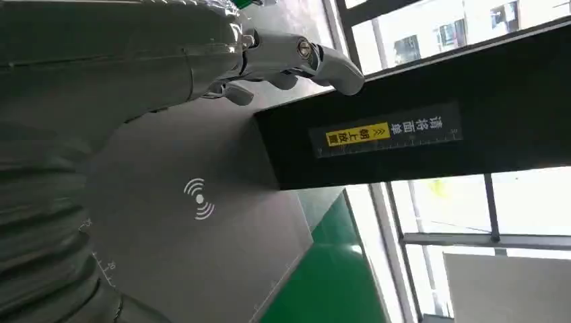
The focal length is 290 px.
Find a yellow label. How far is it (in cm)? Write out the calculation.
Location: (370, 132)
Endpoints: (327, 140), (388, 130)
Size in pixels = sqrt((388 - 327)**2 + (140 - 130)**2) = 62 px
Real size ~ 8.8 cm
Distance from the camera = focal length * real size / size in pixels = 290 * 8.8 / 62 = 41.2 cm
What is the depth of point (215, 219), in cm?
38.3
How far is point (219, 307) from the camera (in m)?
0.36
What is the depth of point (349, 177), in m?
0.43
